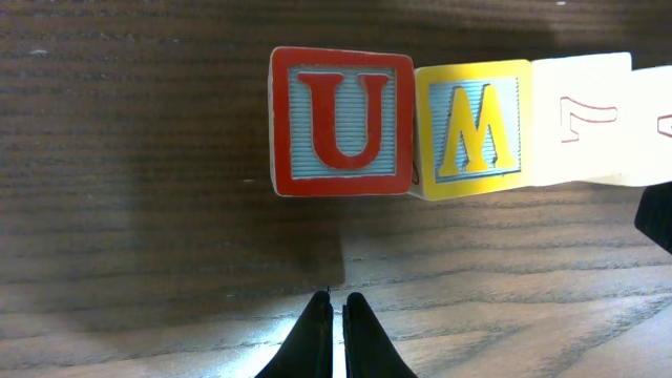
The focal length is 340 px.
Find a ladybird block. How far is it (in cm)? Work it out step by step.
Location: (339, 90)
Opposite edges: (341, 50), (341, 194)
Size in the image = 194 − 50 = 144 px
True size ≈ 3.0 cm
Depth = focal length × true size / size in the image = 340 × 3.0 / 144 = 7.1 cm
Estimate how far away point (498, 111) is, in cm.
8.1
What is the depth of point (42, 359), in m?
0.093
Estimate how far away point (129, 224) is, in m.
0.093
